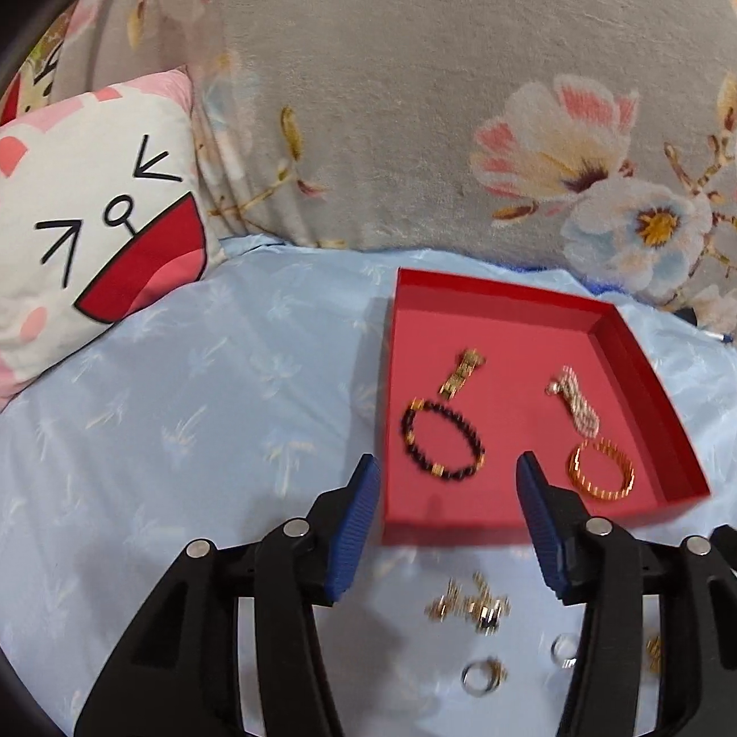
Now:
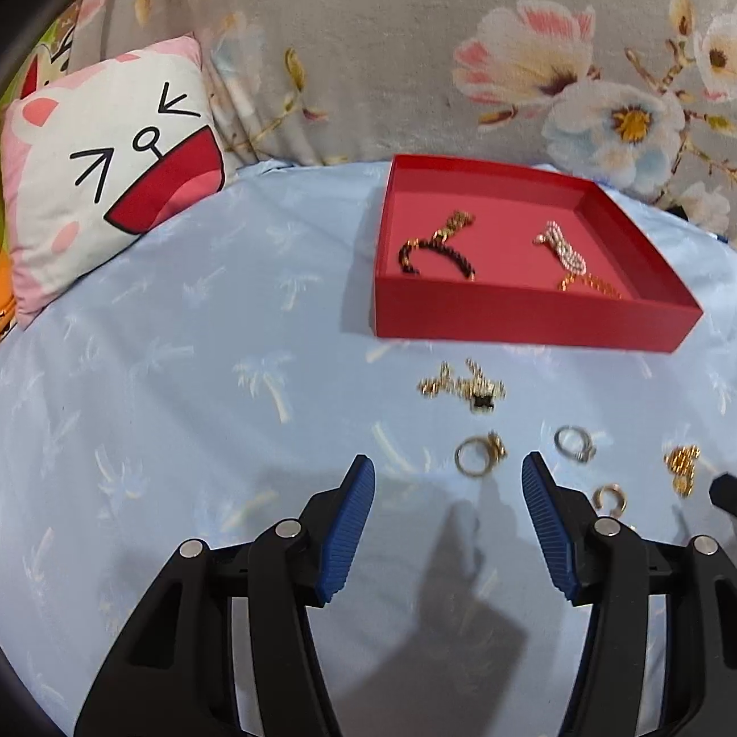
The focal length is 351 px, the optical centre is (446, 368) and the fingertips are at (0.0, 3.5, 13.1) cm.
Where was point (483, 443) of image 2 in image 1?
[487, 666]
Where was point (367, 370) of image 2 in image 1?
[375, 590]
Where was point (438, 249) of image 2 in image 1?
[445, 414]
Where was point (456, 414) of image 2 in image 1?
[463, 636]
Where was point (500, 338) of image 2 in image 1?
[508, 540]
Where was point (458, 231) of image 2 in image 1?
[467, 380]
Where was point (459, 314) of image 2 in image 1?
[468, 519]
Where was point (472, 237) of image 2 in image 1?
[481, 388]
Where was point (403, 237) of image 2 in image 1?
[406, 394]
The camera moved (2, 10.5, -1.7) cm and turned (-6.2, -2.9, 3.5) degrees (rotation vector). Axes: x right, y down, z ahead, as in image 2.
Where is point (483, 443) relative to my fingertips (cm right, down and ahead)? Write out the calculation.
In image 1: (487, 666)
Lens distortion: too large to triangulate
Estimated depth ≈ 17.1 cm
Right of the camera = (x - centre x) × depth / focal length = (483 - 446) × 17.1 / 351 = 1.8 cm
Down from the camera = (y - centre y) × depth / focal length = (443 - 368) × 17.1 / 351 = 3.7 cm
From the fingertips = (right, down, depth) - fingertips = (1.8, 3.7, 17.1) - (0.0, 3.5, 13.1) = (1.8, 0.2, 4.0) cm
Between the fingers? no
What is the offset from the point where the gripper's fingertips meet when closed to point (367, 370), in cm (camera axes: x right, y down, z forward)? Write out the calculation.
In image 1: (375, 590)
Lens distortion: too large to triangulate
Estimated depth ≈ 19.4 cm
Right of the camera = (x - centre x) × depth / focal length = (367 - 446) × 19.4 / 351 = -4.4 cm
Down from the camera = (y - centre y) × depth / focal length = (370 - 368) × 19.4 / 351 = 0.1 cm
From the fingertips = (right, down, depth) - fingertips = (-4.4, 0.1, 19.4) - (0.0, 3.5, 13.1) = (-4.4, -3.4, 6.3) cm
Between the fingers? no
